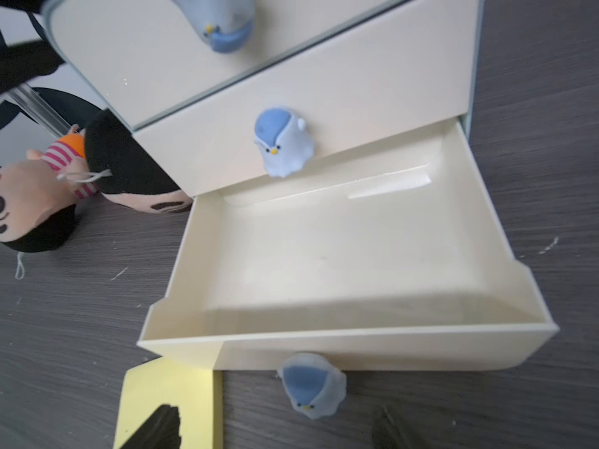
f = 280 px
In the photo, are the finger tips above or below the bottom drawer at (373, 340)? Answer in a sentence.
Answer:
The finger tips appear below the bottom drawer at (373, 340) in the photo.
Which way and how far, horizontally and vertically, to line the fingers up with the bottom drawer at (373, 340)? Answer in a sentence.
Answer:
For a straight-on approach to the bottom drawer at (373, 340), shift the end effector 3.4 cm right and 1.2 cm up.
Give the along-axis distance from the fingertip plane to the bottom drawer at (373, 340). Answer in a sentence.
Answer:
Depth-wise, along the approach, the bottom drawer at (373, 340) lies in front of the fingers by 2.1 cm.
